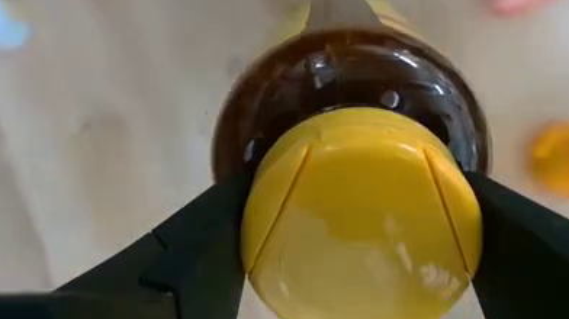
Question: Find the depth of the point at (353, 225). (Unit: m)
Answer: The depth is 0.090 m.

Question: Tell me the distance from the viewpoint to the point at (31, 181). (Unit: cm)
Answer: The depth is 38.1 cm.

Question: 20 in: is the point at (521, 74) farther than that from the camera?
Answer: No

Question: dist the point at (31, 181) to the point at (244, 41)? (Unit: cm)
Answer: I get 19.6 cm.

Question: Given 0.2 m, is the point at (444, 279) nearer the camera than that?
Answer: Yes

